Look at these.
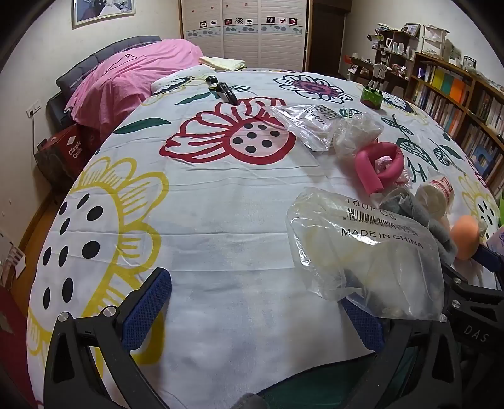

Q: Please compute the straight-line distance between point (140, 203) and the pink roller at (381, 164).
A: About 225 mm.
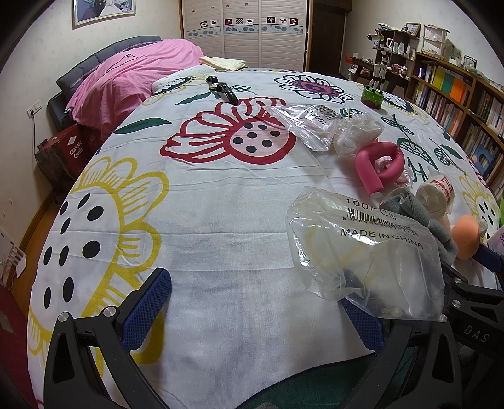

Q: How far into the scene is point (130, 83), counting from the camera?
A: About 846 mm.
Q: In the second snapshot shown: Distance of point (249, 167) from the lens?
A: About 165 mm.
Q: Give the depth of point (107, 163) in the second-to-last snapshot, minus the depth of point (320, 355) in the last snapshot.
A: 98 mm.
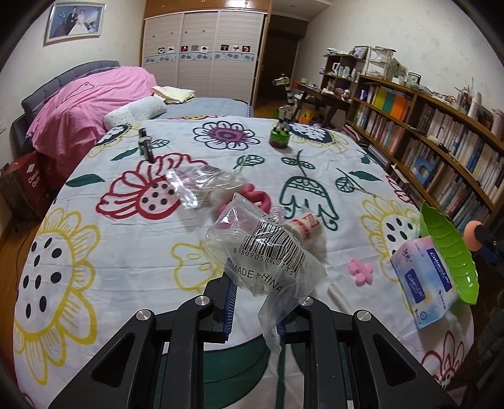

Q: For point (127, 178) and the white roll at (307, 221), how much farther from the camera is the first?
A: About 58 mm.
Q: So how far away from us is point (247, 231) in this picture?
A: About 89 mm.
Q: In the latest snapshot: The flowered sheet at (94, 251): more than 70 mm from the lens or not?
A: Yes.
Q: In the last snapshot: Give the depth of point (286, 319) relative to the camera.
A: About 70 mm.
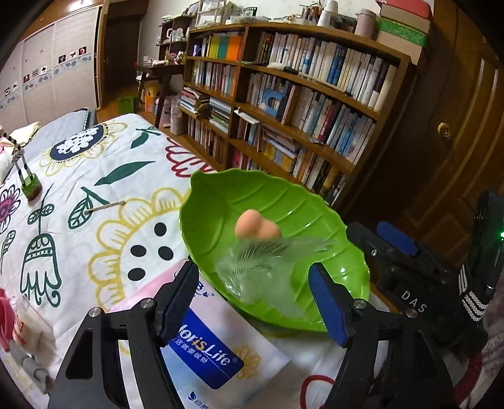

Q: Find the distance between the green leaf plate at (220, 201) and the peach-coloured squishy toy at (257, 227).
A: About 64 mm.
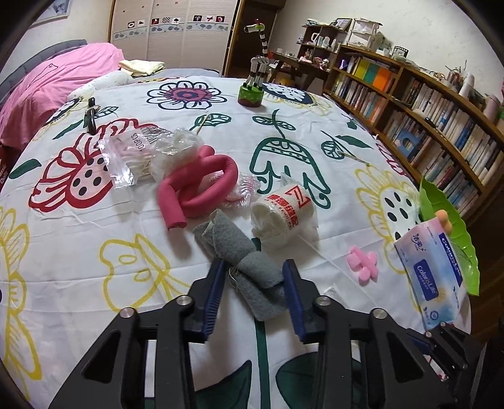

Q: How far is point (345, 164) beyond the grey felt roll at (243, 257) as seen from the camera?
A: About 142 mm.
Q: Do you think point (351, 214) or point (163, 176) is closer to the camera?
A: Point (163, 176).
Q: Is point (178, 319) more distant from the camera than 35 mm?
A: Yes.
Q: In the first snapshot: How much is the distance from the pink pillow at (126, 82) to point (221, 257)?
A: About 1367 mm.
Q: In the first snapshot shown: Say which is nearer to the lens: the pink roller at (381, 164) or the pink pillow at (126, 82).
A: The pink roller.
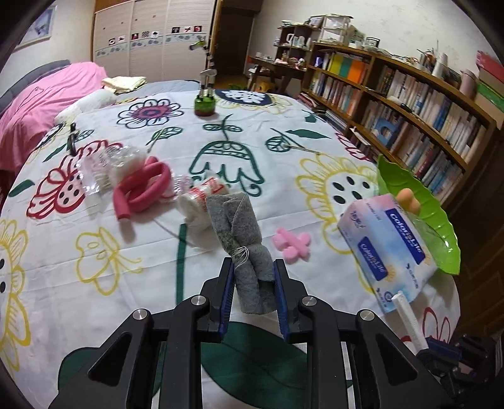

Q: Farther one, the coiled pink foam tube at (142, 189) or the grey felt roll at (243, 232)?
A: The coiled pink foam tube.
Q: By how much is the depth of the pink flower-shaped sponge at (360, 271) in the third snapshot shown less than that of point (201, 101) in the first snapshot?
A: 50 mm.
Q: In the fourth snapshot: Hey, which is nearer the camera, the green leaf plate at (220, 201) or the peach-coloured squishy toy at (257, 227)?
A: The peach-coloured squishy toy.
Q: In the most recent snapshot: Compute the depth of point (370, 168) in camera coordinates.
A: About 339 mm.
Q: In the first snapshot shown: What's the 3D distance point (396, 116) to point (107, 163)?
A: About 493 mm.
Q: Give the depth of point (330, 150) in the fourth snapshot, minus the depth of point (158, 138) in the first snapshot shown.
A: 551 mm.
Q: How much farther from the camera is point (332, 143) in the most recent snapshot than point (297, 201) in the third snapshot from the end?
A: 107 mm.
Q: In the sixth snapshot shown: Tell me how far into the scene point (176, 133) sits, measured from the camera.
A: About 280 mm.
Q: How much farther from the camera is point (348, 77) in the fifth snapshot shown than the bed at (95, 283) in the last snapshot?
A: 1066 mm.
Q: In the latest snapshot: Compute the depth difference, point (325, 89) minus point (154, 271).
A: About 1170 mm.
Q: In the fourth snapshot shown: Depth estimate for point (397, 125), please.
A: About 607 mm.
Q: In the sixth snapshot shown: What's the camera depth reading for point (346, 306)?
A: About 157 mm.
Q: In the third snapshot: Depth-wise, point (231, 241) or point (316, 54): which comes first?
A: Point (231, 241).
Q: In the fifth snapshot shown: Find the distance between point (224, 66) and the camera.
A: About 2685 mm.
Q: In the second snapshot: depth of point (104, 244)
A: About 118 mm.
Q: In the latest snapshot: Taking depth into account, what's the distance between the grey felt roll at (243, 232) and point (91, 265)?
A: About 152 mm.
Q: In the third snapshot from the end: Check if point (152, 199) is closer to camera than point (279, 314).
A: No.
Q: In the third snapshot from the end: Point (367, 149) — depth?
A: About 566 mm.
